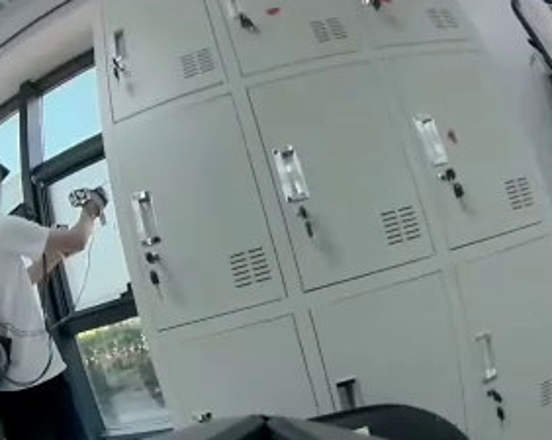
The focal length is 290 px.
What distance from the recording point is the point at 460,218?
20.60 inches

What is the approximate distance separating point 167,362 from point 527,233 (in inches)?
30.43

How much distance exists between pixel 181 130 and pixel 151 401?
1305mm

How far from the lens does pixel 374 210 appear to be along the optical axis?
0.531m

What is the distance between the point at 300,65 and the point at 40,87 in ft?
6.100

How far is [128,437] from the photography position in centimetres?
114.5

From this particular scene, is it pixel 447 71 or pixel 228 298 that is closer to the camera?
pixel 228 298

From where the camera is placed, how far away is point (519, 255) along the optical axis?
50.6cm

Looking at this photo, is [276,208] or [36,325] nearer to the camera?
[276,208]

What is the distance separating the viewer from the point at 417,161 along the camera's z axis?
546 mm

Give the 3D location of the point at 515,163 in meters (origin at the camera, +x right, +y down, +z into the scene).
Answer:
(0.507, -0.139, 0.540)

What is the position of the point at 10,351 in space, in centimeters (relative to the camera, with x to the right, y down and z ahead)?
(-81.1, 36.4, 65.2)

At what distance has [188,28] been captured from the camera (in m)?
0.620

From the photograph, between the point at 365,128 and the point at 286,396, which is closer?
the point at 286,396

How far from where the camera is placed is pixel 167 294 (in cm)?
51.7

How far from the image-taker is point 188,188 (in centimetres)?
55.1

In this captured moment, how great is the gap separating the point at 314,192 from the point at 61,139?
1.641 m

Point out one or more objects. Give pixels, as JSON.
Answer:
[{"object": "backrest", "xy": [408, 429]}]
